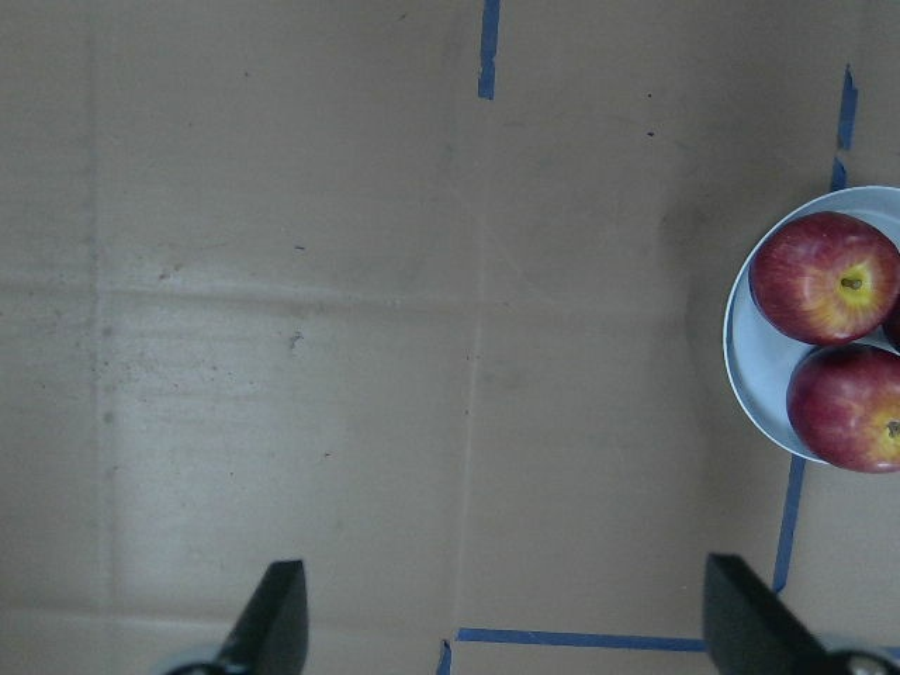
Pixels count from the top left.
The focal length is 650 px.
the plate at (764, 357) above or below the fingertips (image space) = above
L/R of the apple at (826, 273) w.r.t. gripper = right
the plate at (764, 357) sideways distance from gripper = right 19.8 centimetres
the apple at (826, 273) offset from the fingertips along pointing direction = 21.5 centimetres
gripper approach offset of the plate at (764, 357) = 28.4 centimetres
